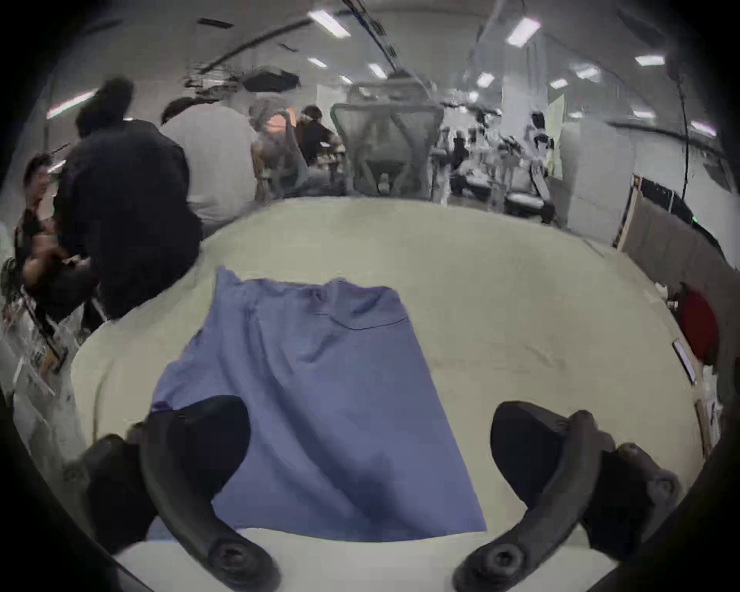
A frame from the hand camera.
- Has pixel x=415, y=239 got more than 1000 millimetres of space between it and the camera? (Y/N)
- N
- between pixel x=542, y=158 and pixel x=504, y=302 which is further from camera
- Pixel x=542, y=158
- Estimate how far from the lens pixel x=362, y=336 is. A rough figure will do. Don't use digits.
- Two hundred seventy-three millimetres
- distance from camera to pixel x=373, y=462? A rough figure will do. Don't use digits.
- One hundred fifty-nine millimetres
